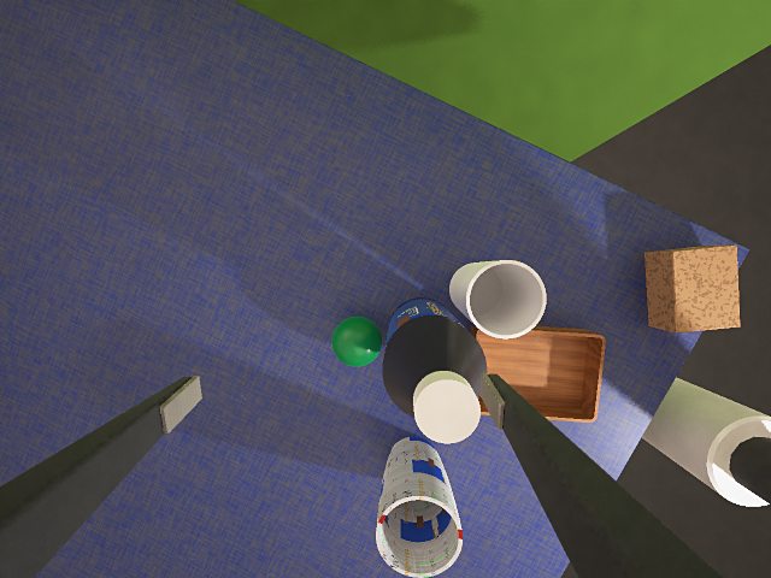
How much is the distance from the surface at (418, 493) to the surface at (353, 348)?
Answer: ~123 mm.
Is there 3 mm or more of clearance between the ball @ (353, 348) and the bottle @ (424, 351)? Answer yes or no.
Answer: Yes.
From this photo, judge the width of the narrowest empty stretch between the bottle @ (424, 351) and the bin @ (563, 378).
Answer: ~17 mm.
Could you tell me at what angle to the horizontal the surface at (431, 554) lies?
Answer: ~89 degrees.
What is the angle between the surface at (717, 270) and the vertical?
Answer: ~90 degrees.
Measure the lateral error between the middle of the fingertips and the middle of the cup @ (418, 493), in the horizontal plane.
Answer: ~166 mm.
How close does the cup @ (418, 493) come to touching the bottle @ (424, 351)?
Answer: ~73 mm.
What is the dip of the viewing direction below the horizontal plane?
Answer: ~85 degrees.
